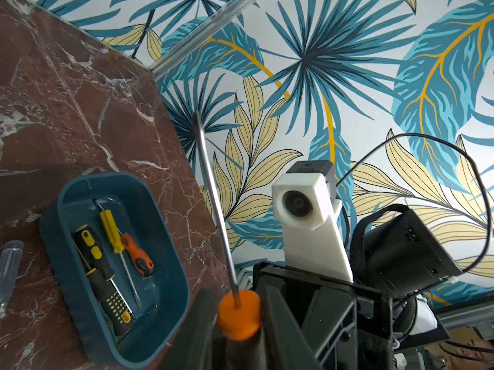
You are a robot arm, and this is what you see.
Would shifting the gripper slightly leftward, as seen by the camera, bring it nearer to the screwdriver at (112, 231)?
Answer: yes
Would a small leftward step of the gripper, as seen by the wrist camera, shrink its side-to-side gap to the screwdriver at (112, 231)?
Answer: yes
